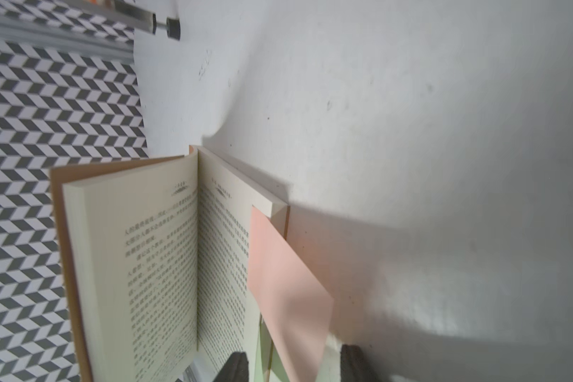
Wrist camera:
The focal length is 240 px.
Question: In a 1x2 grid whose cells are indexed by decreasing x, which cell contains the book @ (156, 258), column 1 or column 0?
Answer: column 1

Question: Which half of the frame is the better place to drop a tool that must not touch the book @ (156, 258), left or right?
Answer: right

Question: Suppose a cable pulls the book @ (156, 258) and the pink sticky note @ (285, 291) toward the lens at the same speed. Does the pink sticky note @ (285, 291) arrive first?
Answer: yes

Question: Is `depth(the pink sticky note @ (285, 291)) - depth(the book @ (156, 258))` positive or negative?
Answer: negative

